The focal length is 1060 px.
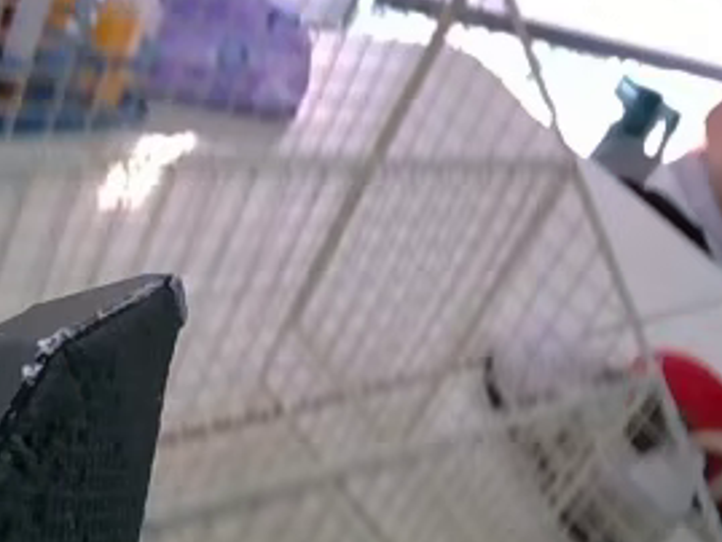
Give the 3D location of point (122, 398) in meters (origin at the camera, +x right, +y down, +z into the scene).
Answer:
(-0.019, 0.010, 0.088)

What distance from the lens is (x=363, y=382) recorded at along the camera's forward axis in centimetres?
52.7

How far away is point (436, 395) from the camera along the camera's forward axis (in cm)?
52.1

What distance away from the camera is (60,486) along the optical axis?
7.6 cm

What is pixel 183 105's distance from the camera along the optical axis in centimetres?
65.0

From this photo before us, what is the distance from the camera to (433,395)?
0.52 metres

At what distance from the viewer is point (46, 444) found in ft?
0.24

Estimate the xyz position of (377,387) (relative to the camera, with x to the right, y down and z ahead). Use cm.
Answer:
(0.9, 5.7, 52.7)

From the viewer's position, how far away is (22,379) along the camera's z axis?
0.239 ft

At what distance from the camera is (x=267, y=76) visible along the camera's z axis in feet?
2.19

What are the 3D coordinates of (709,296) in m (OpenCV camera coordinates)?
(0.269, 0.019, 0.797)

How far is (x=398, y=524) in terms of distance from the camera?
1.501 feet
